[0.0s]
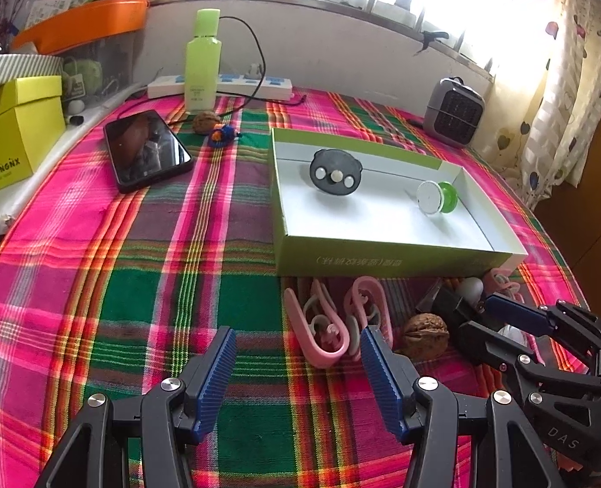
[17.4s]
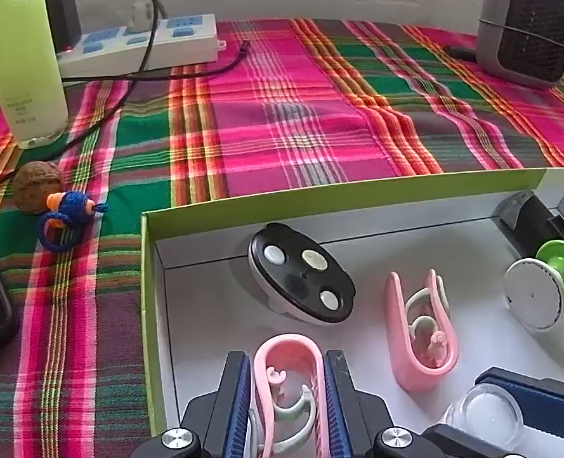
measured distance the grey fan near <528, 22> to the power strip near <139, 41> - 15 inches
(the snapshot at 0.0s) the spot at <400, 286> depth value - 7 inches
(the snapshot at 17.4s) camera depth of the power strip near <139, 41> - 12 inches
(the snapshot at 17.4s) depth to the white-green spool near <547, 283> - 5 inches
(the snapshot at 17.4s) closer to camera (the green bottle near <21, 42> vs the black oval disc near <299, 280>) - the black oval disc
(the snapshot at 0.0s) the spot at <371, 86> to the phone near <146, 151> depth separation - 14 inches
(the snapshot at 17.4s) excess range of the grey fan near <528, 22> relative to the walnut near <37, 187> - 5 inches
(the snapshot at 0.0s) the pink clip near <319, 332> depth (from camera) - 5 inches
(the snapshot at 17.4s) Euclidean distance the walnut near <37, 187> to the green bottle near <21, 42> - 4 inches
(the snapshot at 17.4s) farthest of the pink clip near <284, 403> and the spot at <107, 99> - the spot at <107, 99>
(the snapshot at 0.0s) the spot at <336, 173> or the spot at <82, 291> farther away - the spot at <336, 173>
